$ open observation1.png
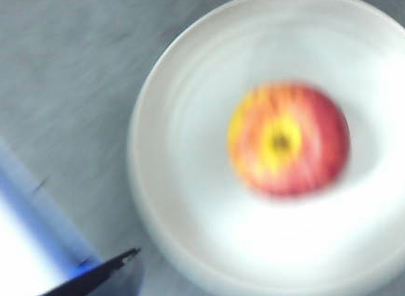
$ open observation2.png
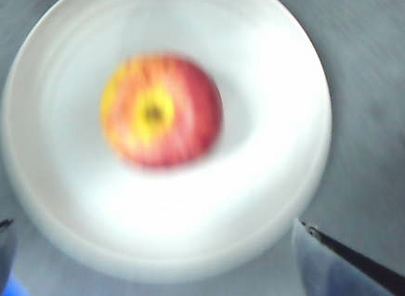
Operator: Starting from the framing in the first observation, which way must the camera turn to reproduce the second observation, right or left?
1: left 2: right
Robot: 2
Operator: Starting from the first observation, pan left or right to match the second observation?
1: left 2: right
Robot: 2
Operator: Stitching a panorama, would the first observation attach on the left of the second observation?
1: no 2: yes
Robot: 2
